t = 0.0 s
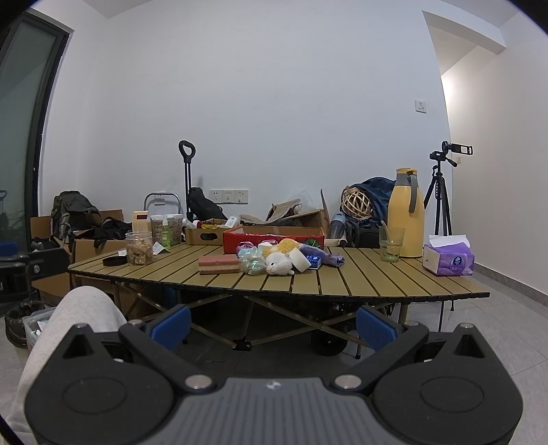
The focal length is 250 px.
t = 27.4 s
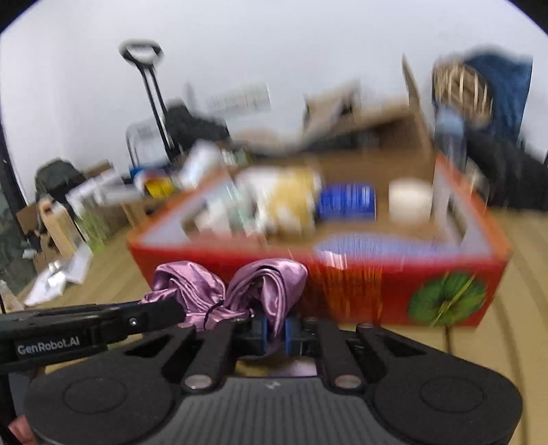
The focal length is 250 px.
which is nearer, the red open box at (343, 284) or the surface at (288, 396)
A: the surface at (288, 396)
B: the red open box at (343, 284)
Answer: A
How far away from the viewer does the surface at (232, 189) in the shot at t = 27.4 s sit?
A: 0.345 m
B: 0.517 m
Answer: A
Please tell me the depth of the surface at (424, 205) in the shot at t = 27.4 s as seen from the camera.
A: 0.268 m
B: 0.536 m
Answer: A
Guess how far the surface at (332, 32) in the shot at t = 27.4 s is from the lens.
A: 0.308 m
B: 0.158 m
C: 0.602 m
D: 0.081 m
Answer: C
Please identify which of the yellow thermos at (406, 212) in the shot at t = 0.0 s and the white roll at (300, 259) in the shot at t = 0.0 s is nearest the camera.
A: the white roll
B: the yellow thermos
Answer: A
